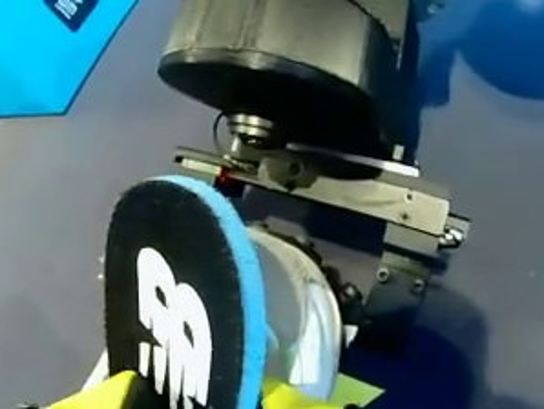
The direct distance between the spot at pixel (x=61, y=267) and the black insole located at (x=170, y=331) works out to 22 centimeters.
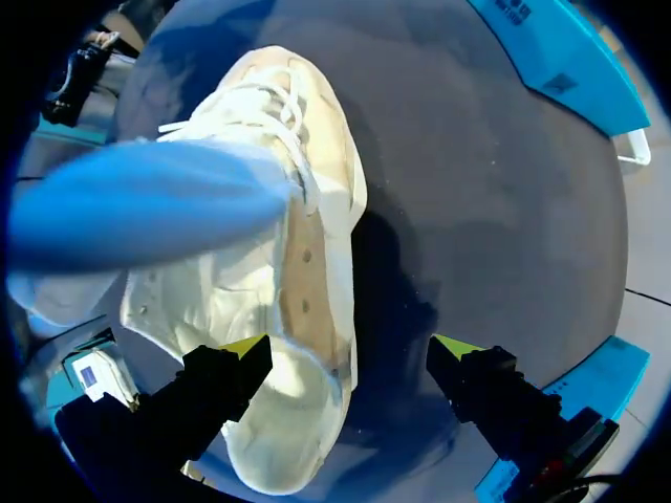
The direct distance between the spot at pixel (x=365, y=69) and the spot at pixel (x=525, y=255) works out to 23 centimeters.
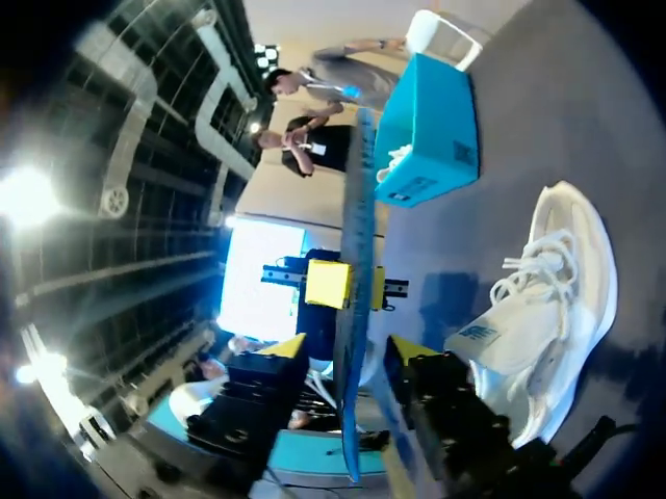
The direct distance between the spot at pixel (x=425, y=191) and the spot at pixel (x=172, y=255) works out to 561 centimeters.
